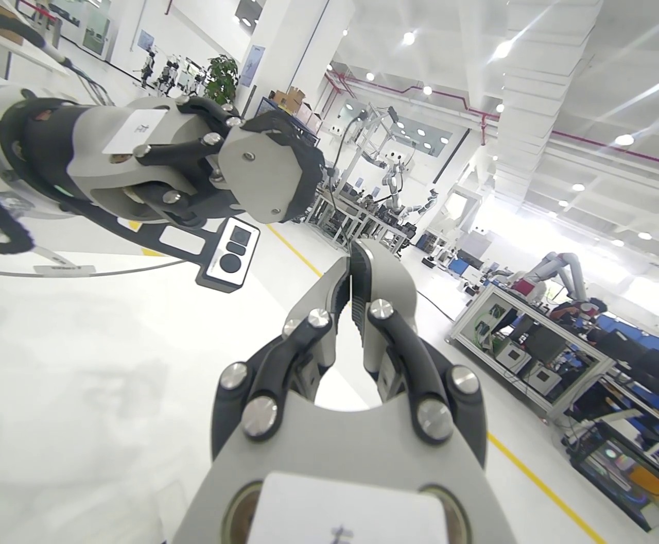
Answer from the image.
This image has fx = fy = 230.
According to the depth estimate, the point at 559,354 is 8 feet from the camera.
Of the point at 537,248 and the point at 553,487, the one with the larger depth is the point at 537,248.
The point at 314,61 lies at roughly 14 feet from the camera.
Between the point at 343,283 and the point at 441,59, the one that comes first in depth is the point at 343,283.
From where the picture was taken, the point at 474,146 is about 20 feet away.
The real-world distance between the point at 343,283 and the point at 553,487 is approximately 8 feet.
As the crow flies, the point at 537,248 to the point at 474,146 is 10 feet.
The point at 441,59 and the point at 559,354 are 19 feet apart.
